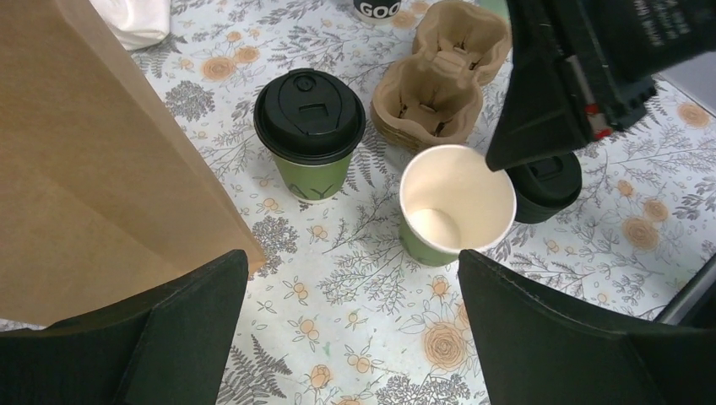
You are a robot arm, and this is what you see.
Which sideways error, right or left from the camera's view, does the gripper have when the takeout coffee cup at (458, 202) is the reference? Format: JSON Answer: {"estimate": "left"}
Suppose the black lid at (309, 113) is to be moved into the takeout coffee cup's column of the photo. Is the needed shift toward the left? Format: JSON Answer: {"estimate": "no"}
